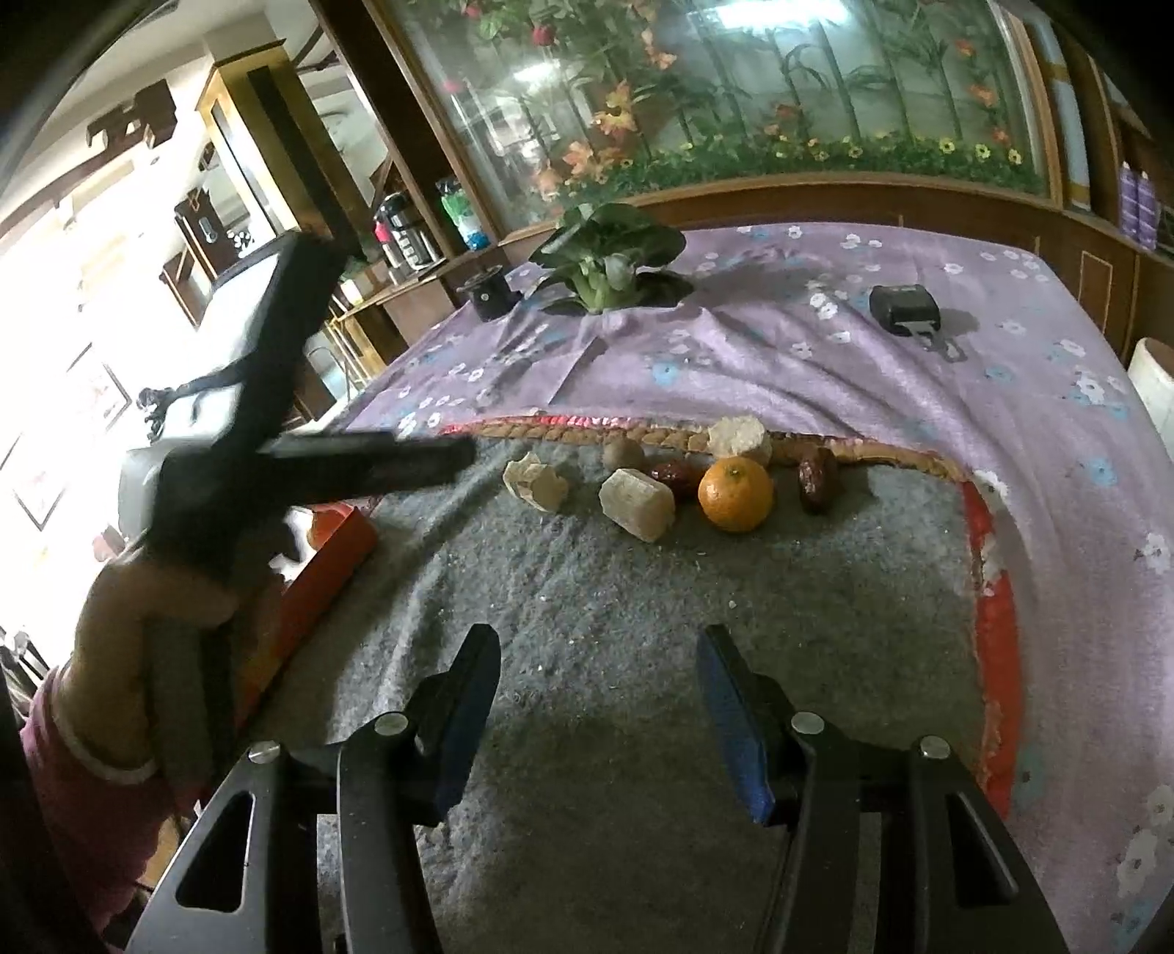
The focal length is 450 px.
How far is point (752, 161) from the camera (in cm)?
87.1
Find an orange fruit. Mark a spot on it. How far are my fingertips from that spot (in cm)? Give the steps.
Where the fingertips would meet: pixel (595, 646), depth ≈ 12.9 cm
Orange fruit: pixel (735, 492), depth ≈ 18.1 cm
Forward = object depth − fingertip depth = 18.1 − 12.9 = 5.2 cm
Right of the fingertips ≈ 5.8 cm
Down from the fingertips ≈ -4.9 cm
Distance = √(forward² + right² + down²) = √(5.2² + 5.8² + (-4.9)²) = 9.2 cm
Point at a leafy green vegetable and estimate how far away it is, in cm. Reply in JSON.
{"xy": [596, 253], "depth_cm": 37.4}
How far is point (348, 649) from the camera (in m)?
0.230
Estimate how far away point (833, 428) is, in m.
0.210
